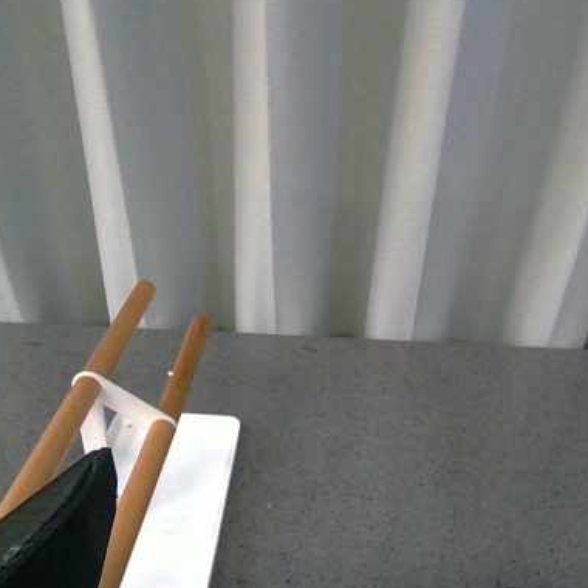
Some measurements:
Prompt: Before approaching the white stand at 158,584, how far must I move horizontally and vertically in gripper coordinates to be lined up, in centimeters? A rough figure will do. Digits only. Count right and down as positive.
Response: [-10, 27]

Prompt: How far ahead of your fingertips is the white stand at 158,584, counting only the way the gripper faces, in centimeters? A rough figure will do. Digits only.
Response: 19

